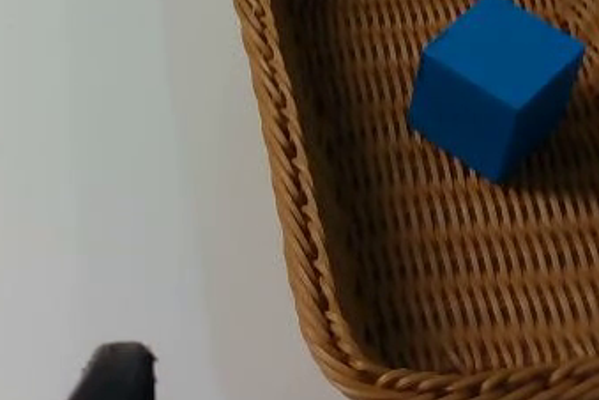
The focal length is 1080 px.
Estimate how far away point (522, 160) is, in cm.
48.1
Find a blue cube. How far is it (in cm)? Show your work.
Location: (495, 85)
Edges: (450, 155), (534, 14)
Span in the image = √((534 - 450)² + (155 - 14)²) = 164 px
True span ≈ 7.1 cm
Depth = focal length × true span / span in the image = 1080 × 7.1 / 164 = 46.8 cm
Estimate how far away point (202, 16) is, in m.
0.564
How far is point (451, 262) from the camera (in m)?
0.455
